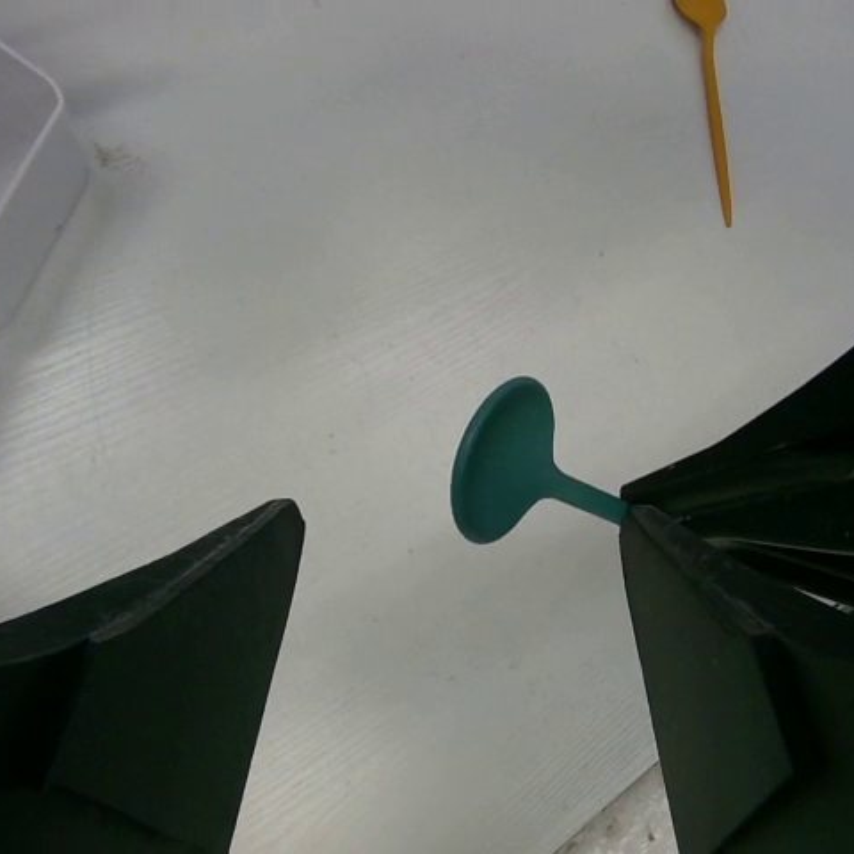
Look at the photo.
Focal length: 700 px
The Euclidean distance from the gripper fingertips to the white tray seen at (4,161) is 304 mm.
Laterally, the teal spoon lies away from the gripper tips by 10 mm right.
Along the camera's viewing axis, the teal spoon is 169 mm out.
